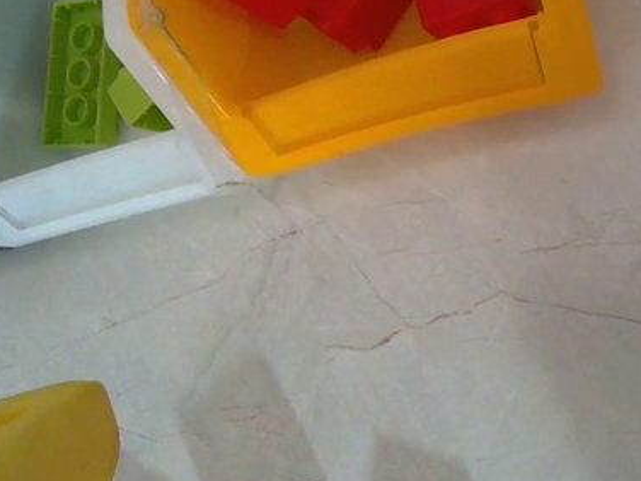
Suppose the image were accidentally flipped top-to-bottom. On which side of centre would the white bin at (87, 193) then be, right or left?
left
In standard image coordinates, is the x value of the white bin at (87, 193) greater than half the image width?
no
